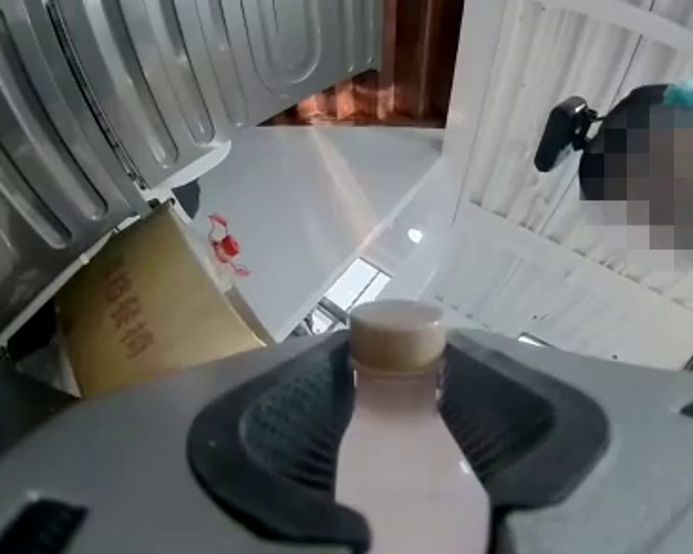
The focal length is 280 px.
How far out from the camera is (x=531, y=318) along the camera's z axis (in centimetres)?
286.0

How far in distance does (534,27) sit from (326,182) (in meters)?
1.482

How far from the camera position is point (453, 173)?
5.788 ft

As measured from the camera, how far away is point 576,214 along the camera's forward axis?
5.157 ft

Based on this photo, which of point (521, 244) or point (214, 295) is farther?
point (521, 244)

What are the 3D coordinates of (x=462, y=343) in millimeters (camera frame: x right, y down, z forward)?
(42, 26, 103)

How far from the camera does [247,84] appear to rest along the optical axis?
541 millimetres

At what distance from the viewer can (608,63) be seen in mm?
763

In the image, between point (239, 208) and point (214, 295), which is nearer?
point (214, 295)

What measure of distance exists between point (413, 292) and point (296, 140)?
4.781 feet

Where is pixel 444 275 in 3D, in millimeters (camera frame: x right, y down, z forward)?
(1157, 8, 3331)

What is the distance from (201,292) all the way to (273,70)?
55.7 cm

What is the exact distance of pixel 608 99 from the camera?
0.896 m

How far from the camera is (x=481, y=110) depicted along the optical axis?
4.163 ft

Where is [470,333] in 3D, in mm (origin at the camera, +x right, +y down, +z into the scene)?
(47, 24, 106)

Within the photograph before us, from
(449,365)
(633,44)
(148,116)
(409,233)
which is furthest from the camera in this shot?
(409,233)

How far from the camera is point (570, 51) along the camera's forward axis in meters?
0.850

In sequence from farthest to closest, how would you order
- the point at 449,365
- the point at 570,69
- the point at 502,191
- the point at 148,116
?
the point at 502,191 → the point at 570,69 → the point at 148,116 → the point at 449,365

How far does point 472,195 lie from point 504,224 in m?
0.361

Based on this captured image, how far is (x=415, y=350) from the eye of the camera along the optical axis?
10.8 cm

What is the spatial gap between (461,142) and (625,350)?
2.851 meters

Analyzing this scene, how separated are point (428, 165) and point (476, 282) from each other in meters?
1.819
